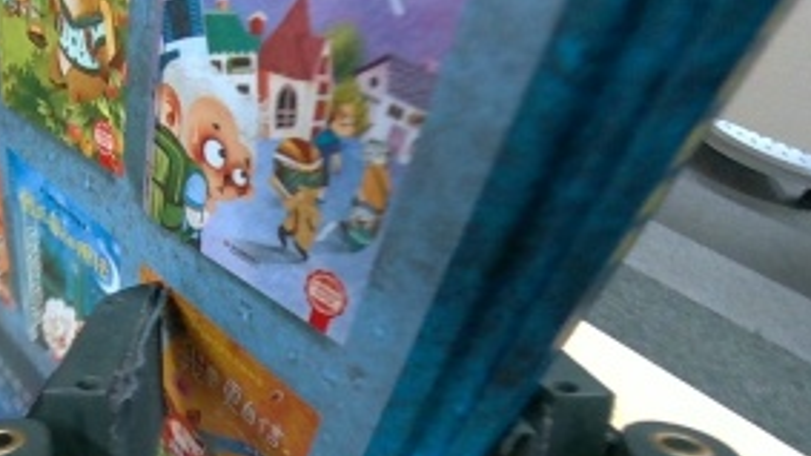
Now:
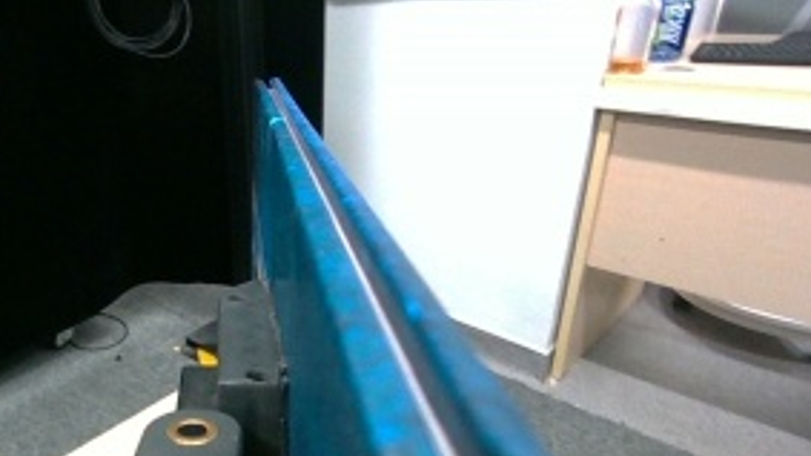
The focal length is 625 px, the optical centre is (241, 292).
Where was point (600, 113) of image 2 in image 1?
out of view
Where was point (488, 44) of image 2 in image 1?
out of view
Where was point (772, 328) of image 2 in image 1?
[766, 166]
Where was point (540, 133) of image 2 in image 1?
out of view
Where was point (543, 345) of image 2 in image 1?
hidden
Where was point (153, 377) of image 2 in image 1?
hidden
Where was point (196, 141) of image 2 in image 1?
out of view
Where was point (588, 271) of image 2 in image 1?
hidden
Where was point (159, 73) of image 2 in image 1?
out of view
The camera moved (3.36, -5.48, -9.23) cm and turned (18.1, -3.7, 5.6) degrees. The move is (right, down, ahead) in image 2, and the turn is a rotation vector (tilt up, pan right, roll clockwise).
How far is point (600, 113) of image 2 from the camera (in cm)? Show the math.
Match in image 1: out of view, so can't triangulate
Depth ≈ 125.2 cm
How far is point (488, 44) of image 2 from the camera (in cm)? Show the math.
Match in image 1: out of view, so can't triangulate
Depth ≈ 135.0 cm
